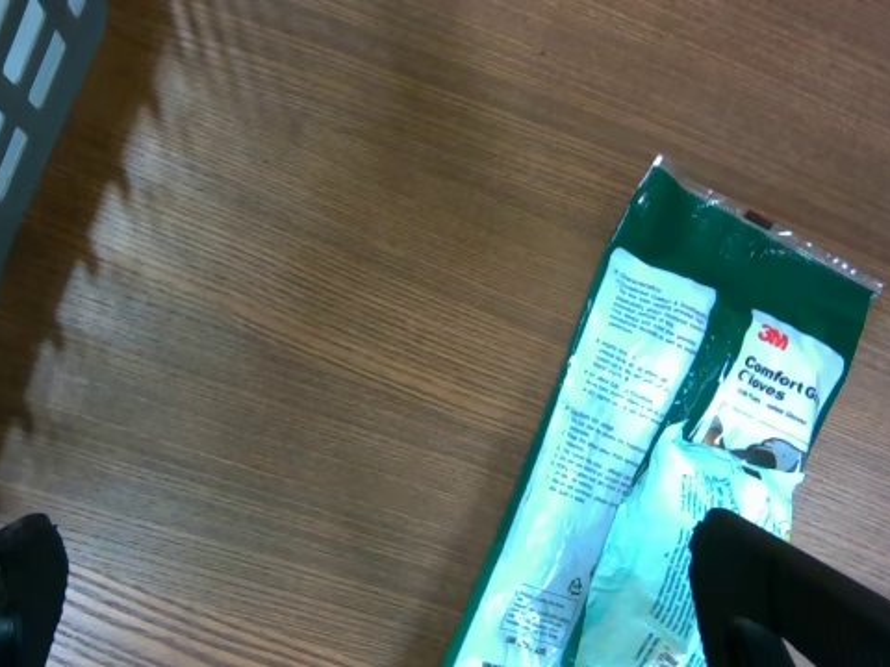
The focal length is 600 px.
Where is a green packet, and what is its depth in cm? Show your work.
Pixel: (722, 321)
Edge pixels: (547, 408), (789, 502)
Span in the image = √((789 - 547)² + (502 - 408)²) = 260 px
Real span ≈ 11.1 cm
Distance from the camera = focal length × real span / span in the image = 600 × 11.1 / 260 = 25.6 cm
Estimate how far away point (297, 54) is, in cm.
27.3
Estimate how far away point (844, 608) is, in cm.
6.3
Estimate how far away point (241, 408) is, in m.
0.267
